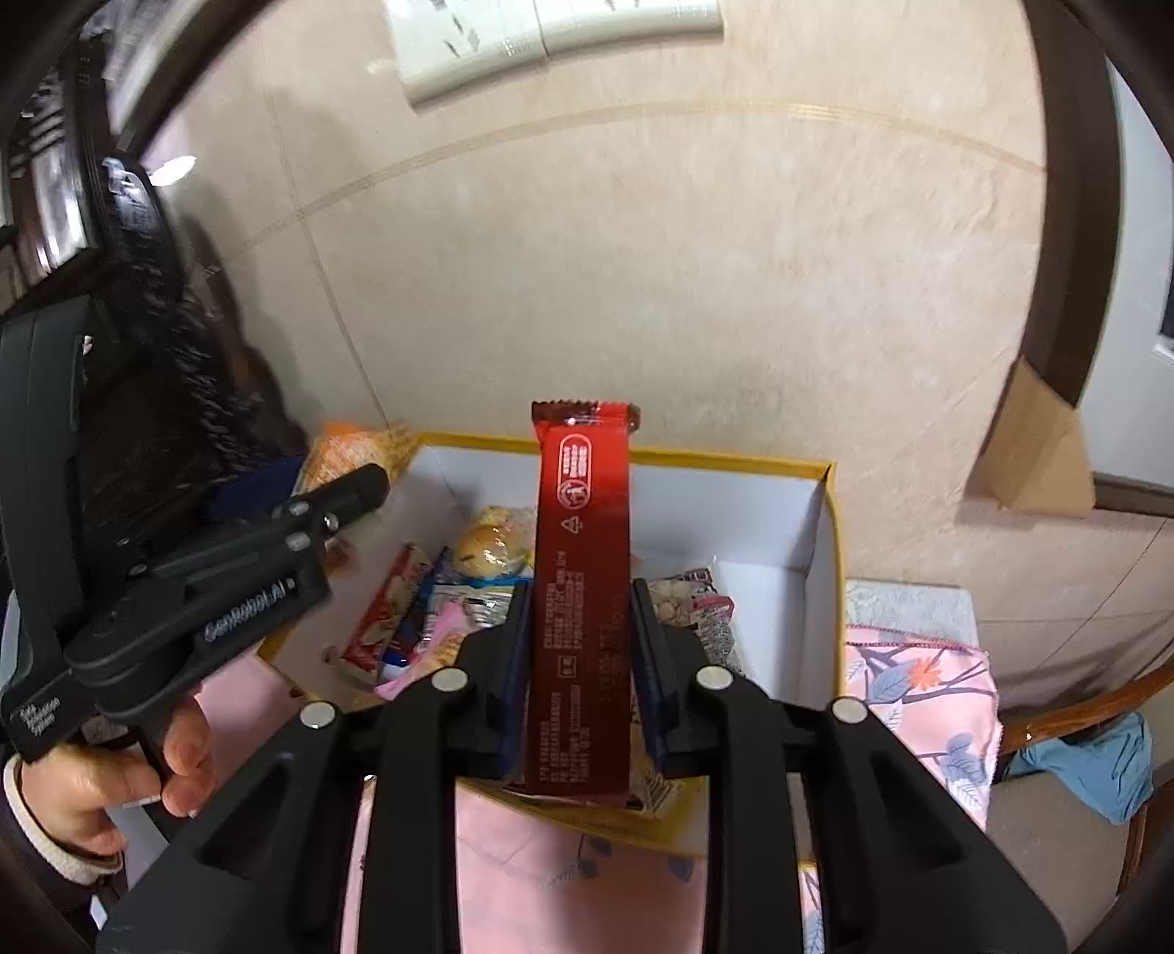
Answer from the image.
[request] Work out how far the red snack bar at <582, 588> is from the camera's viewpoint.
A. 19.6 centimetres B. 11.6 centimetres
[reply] B
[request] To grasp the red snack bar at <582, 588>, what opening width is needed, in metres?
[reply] 0.024 metres
